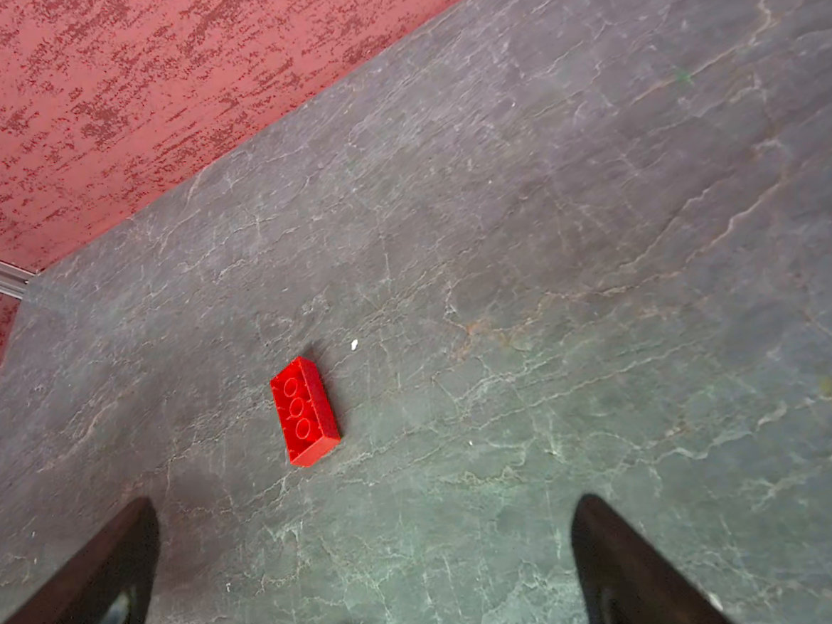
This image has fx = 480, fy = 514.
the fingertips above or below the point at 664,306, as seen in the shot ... below
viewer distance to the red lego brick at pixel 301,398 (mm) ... 347
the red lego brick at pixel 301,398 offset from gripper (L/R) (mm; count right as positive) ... -46
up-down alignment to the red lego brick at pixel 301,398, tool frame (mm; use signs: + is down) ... 154
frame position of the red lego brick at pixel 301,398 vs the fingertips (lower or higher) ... higher
